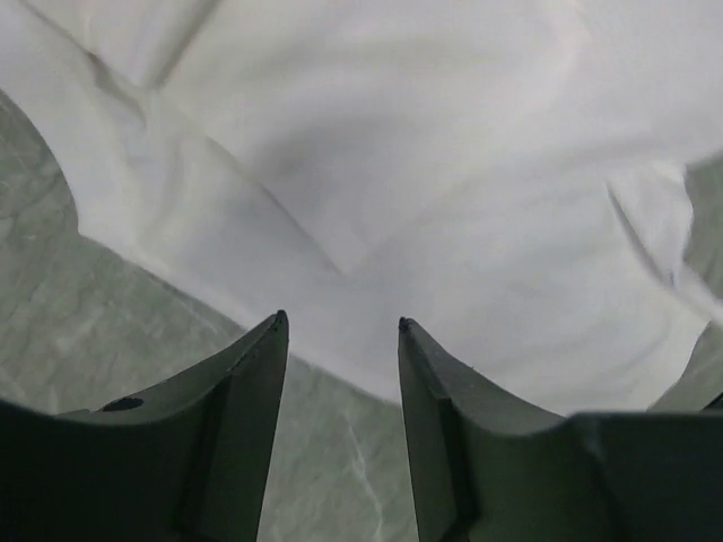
Operator: How far is the point at column 438, row 388 from me, looking through this camera? Answer in a sentence.
Robot: In camera coordinates, the point at column 438, row 388 has a depth of 3.5 inches.
Operator: Is the point at column 247, row 166 farther from the camera than the point at column 600, row 193, or is it the other way around? Answer in a sentence.
Robot: For the point at column 247, row 166 versus the point at column 600, row 193, the deeper object is the point at column 600, row 193.
Operator: Find which of the point at column 258, row 274 and the point at column 259, row 477 lies farther from the camera. Answer in a sentence.
Robot: Ranking the point at column 258, row 274 and the point at column 259, row 477 by depth, the farther comes out as the point at column 258, row 274.
Operator: Please tell me the depth of the point at column 273, row 103 as seen from the camera. Answer in a sentence.
Robot: The depth of the point at column 273, row 103 is 8.6 inches.
